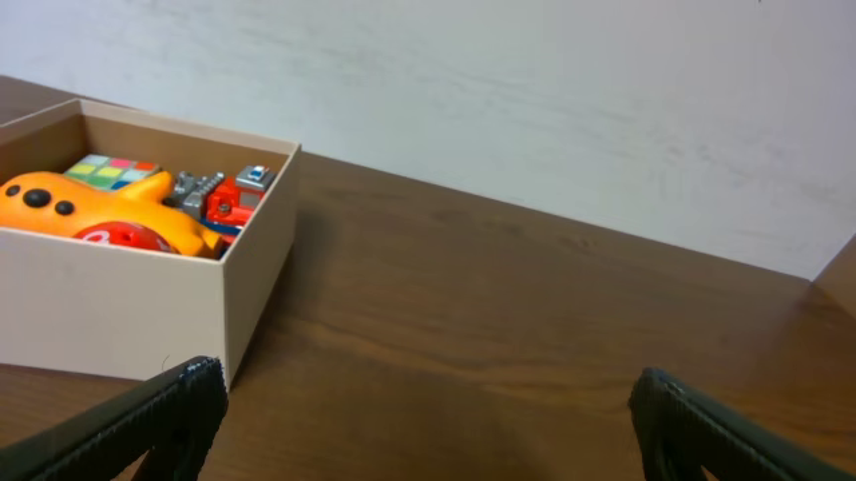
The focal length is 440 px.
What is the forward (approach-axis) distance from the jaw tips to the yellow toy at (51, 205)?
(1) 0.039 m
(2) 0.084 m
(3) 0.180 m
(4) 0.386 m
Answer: 3
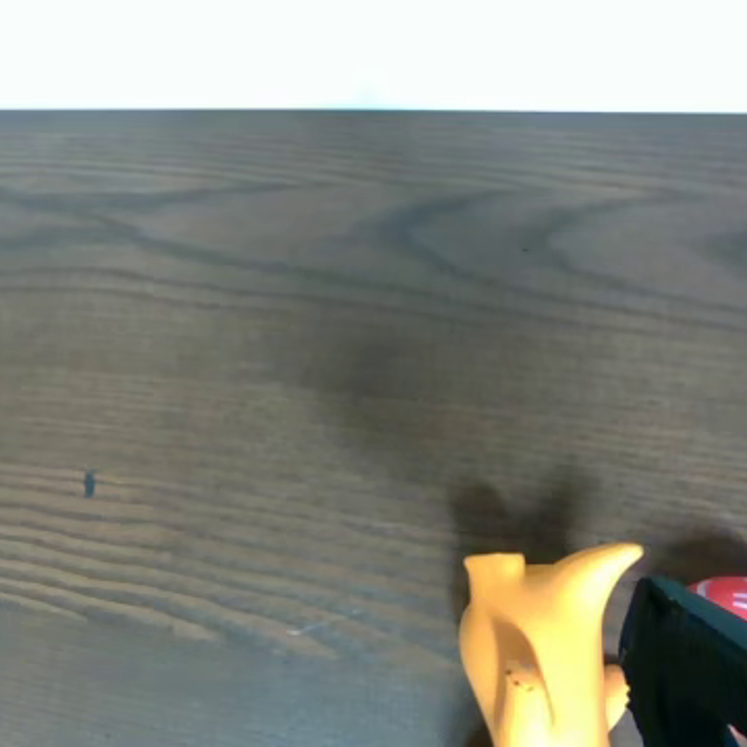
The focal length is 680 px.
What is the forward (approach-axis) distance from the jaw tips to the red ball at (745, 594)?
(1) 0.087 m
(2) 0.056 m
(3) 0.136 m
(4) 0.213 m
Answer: 3
